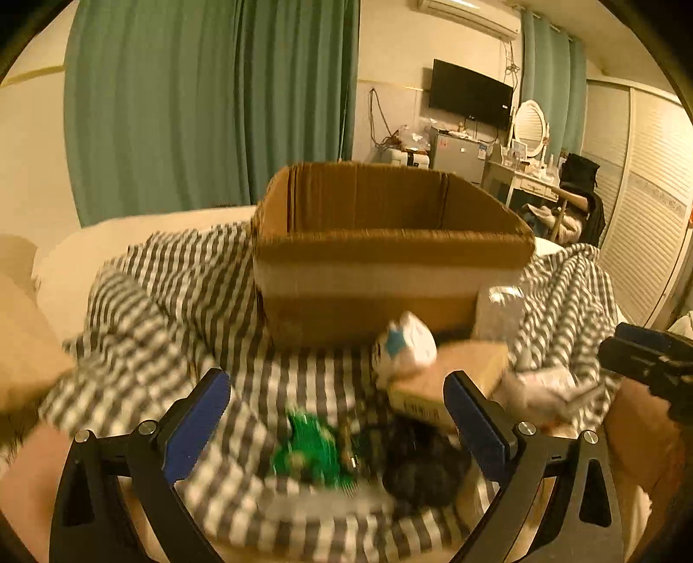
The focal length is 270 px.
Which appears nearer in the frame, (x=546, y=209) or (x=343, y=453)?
(x=343, y=453)

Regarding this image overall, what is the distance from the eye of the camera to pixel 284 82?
4.977ft

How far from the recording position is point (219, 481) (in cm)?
14.4

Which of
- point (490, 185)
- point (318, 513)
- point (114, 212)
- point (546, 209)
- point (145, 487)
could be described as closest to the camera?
point (145, 487)

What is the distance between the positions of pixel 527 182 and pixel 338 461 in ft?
6.917

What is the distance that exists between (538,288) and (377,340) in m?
0.331

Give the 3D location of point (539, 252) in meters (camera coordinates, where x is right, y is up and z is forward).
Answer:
(0.499, 0.109, 0.509)

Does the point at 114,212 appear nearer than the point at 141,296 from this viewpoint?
No

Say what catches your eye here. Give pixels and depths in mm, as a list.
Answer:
- flat tan box (426, 383): 203 mm
- green packet (310, 451): 176 mm
- brown cardboard box (390, 277): 210 mm
- checked cloth (173, 295): 309 mm

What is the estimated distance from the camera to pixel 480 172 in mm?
1528

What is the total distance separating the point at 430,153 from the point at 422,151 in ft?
0.257

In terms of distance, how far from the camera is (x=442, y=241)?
0.634 feet

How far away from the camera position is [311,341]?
25.3cm

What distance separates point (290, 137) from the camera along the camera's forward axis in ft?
5.932

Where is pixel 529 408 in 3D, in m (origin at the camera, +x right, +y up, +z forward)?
(0.163, -0.094, 0.166)

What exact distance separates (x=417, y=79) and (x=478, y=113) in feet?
1.774

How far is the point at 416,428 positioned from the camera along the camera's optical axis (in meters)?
0.206

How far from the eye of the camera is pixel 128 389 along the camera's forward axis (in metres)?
0.175
